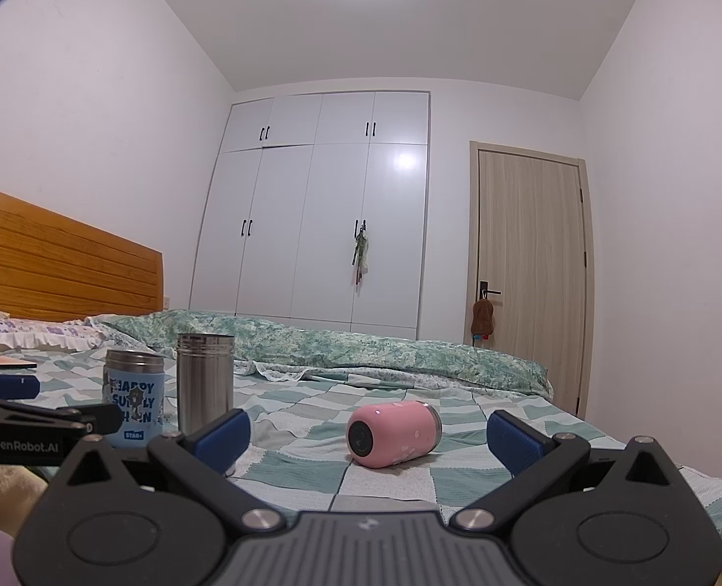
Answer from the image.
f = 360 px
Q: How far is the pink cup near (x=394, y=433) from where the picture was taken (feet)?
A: approx. 1.3 feet
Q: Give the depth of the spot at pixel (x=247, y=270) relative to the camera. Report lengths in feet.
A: approx. 8.5 feet
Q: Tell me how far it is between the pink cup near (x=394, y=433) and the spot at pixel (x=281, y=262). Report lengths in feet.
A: approx. 7.4 feet
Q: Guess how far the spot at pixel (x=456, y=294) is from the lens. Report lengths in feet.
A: approx. 7.7 feet
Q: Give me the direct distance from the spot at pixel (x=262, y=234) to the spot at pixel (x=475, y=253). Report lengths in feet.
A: approx. 5.0 feet
